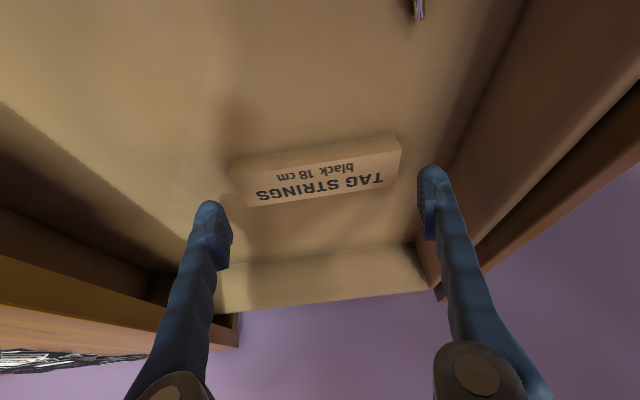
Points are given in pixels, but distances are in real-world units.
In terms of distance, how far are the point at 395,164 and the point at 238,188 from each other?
10.7 cm

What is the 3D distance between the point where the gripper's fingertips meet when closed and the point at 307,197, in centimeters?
2.4

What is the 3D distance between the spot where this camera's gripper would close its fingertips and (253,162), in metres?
0.05

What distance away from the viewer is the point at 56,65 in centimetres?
11.9

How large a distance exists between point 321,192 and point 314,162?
0.107 feet

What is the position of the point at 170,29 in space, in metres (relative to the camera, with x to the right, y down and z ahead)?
(-0.063, -0.072, 0.111)

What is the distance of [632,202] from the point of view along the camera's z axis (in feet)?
1.26

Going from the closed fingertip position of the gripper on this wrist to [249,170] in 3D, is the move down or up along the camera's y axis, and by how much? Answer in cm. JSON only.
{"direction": "up", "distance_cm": 2.2}

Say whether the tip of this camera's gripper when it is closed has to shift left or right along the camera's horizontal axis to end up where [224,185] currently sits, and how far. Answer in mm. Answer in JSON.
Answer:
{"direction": "left", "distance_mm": 73}

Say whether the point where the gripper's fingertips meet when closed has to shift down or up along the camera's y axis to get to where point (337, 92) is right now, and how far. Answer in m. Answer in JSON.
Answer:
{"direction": "up", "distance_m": 0.061}

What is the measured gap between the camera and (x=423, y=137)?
0.585ft

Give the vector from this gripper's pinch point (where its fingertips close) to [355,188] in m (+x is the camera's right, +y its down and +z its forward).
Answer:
(0.026, -0.011, 0.017)

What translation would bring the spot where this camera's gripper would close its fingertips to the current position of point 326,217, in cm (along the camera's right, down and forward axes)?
(0.6, 1.5, 8.2)

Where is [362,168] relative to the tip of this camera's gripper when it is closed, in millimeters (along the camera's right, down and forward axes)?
(28, -23, -1)

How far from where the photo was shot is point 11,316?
0.396ft

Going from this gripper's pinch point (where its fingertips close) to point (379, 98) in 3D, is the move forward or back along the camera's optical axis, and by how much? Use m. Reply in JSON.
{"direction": "back", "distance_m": 0.027}

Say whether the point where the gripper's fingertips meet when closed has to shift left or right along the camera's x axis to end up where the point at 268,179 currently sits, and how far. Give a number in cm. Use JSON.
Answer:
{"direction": "left", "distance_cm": 3.4}

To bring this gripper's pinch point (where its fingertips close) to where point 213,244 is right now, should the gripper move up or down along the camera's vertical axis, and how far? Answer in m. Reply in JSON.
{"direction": "down", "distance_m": 0.022}

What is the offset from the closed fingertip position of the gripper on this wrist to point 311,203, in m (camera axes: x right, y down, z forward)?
(-0.008, 0.001, 0.058)

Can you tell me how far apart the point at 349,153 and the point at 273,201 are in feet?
0.23
